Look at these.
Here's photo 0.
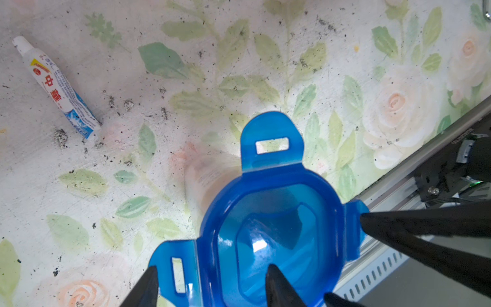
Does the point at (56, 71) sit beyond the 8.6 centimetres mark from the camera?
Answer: Yep.
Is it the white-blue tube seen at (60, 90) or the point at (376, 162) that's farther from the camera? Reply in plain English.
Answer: The farther one is the point at (376, 162).
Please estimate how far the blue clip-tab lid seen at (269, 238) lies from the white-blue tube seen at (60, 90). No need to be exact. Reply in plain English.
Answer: Close to 20 centimetres.
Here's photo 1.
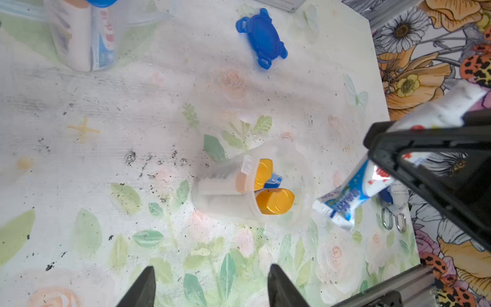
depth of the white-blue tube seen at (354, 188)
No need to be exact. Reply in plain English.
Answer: About 16 centimetres from the camera.
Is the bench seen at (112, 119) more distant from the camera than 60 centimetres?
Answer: Nope.
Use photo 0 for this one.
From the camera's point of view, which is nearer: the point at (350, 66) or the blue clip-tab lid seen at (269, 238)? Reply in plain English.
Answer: That would be the blue clip-tab lid seen at (269, 238).
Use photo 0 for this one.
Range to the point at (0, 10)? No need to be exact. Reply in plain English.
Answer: 16 centimetres or so.
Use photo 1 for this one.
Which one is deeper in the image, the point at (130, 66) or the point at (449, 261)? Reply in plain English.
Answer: I'd go with the point at (449, 261).
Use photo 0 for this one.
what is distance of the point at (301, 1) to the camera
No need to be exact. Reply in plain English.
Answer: Roughly 27 centimetres.
